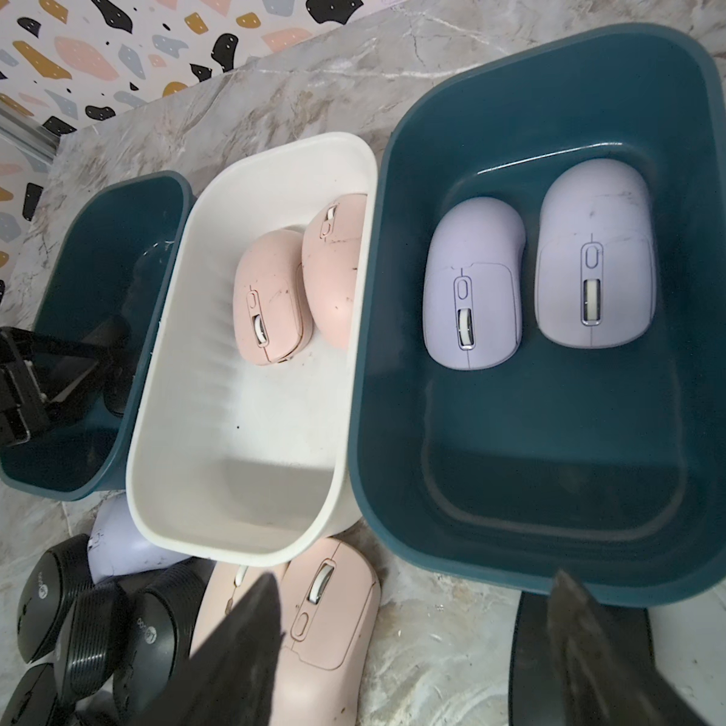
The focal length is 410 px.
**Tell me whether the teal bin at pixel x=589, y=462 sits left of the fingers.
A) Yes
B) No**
B

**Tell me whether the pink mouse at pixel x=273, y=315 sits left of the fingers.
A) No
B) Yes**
B

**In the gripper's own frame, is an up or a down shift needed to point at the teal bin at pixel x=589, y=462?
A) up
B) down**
B

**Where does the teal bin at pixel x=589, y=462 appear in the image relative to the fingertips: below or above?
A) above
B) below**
A

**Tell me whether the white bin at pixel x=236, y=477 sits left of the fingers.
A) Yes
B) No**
A

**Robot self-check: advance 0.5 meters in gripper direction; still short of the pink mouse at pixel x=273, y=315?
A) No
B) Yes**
A

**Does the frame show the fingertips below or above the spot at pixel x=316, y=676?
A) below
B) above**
B

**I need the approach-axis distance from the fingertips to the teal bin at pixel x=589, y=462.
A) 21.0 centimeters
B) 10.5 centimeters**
B

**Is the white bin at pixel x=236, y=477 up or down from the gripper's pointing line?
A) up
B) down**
B

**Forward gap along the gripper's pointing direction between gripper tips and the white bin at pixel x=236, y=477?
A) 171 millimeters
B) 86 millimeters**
A

